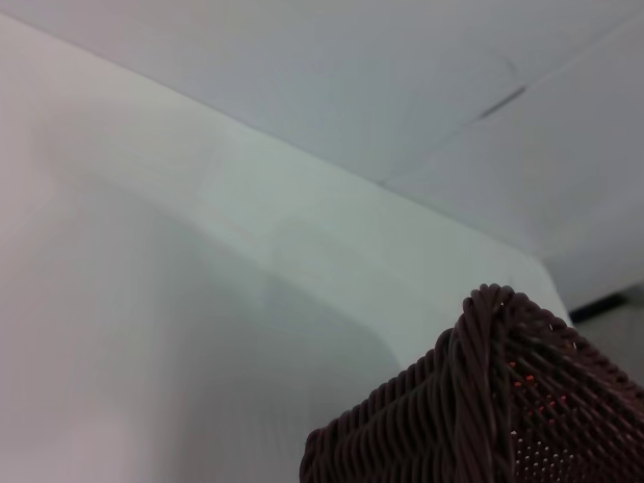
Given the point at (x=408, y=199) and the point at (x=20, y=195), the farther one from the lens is the point at (x=408, y=199).
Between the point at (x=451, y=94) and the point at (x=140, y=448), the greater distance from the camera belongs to the point at (x=451, y=94).
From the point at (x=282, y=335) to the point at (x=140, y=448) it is 12.5 cm.
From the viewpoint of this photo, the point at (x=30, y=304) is 27.2 cm away.
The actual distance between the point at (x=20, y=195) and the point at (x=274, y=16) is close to 18.7 cm.
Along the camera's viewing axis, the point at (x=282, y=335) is 38.5 cm out.
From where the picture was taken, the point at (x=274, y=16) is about 39.1 cm away.
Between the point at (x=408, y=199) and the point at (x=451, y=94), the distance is 14.6 cm.
